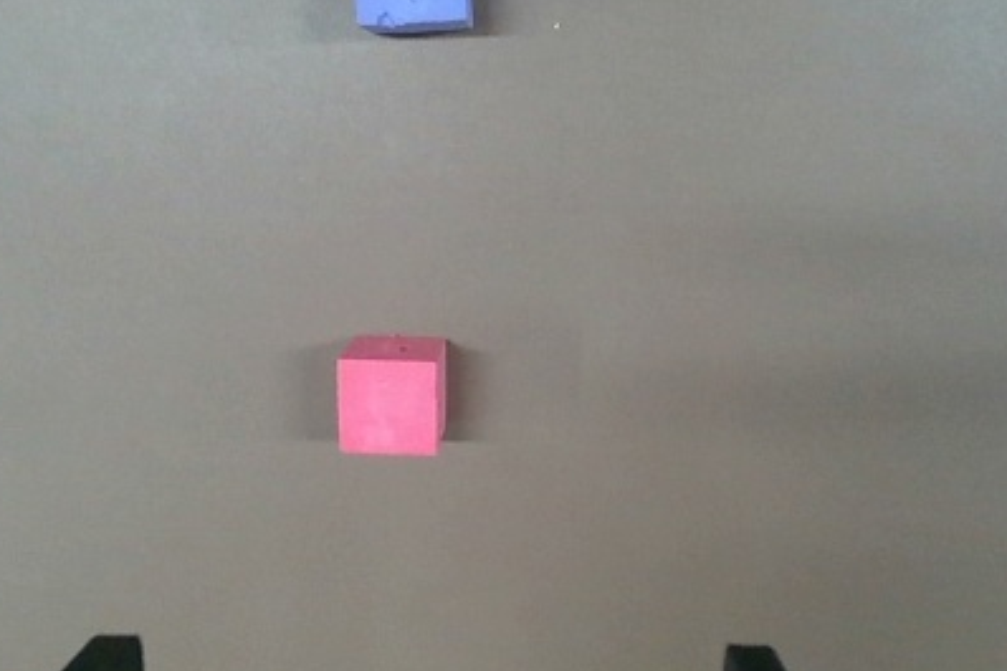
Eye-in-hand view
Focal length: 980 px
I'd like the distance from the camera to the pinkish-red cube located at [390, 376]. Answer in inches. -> 22.9 in
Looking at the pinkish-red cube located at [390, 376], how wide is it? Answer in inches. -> 2.5 in
